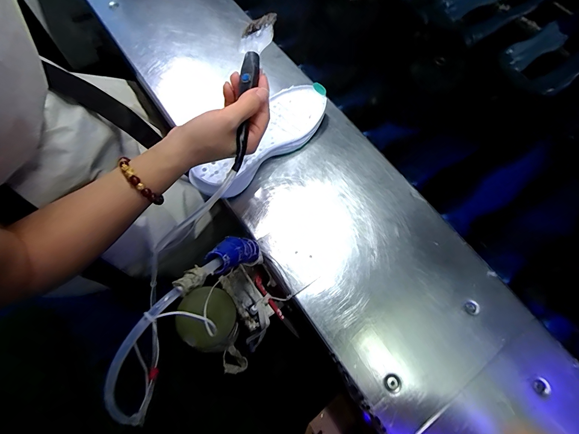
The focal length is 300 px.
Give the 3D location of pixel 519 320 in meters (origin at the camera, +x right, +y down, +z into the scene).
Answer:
(0.282, 0.126, 0.370)

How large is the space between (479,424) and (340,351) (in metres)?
0.16

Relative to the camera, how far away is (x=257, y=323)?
16.19 inches

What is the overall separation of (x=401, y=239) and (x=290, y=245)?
5.92 inches

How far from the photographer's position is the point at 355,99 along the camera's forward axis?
68.7 cm

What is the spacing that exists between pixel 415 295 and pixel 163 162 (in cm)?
32.9

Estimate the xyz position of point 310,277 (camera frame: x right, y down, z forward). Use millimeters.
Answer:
(27, 76, 384)

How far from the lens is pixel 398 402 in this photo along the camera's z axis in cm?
33.1

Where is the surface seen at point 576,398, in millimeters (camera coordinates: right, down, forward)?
(318, 201, 335)

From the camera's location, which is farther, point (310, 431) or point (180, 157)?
point (310, 431)

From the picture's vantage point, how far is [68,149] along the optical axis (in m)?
0.32

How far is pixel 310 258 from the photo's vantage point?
39.6 cm

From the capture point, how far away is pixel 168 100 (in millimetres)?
498

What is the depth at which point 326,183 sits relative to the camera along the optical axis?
1.458 feet

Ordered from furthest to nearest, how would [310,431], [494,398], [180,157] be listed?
[310,431] > [494,398] > [180,157]

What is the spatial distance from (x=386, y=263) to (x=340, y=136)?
21.2 cm

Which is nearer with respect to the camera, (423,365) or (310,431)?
(423,365)

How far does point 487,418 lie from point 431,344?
0.09 metres

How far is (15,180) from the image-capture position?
0.949 feet

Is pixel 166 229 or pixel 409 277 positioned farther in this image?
pixel 166 229

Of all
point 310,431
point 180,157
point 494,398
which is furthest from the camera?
point 310,431

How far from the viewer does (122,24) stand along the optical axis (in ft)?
1.82

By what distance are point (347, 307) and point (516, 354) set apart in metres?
0.20
